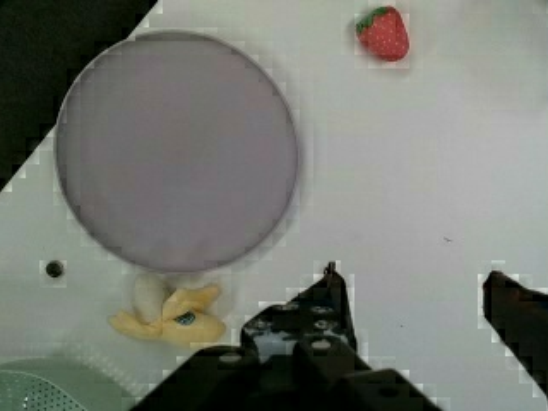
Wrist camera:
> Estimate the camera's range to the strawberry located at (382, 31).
0.488 m
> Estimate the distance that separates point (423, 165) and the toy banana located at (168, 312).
0.282 m
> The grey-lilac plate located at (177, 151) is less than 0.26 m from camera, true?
No
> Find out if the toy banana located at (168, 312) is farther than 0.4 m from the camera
Yes
